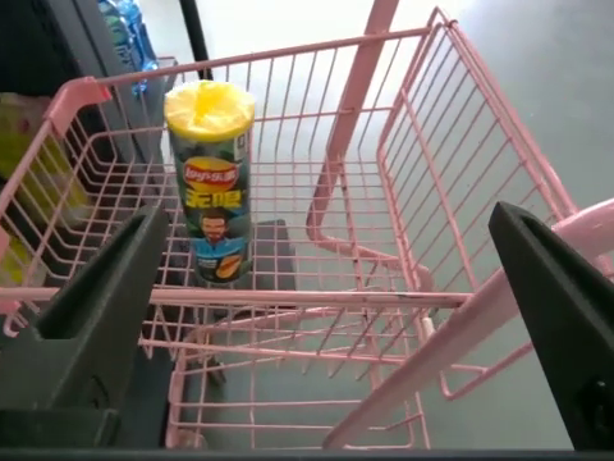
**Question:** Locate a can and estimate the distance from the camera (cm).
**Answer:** (x=212, y=191), 31 cm

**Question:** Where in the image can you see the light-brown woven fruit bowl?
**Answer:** not in view

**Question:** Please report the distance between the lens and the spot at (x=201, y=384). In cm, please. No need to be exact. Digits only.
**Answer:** 79

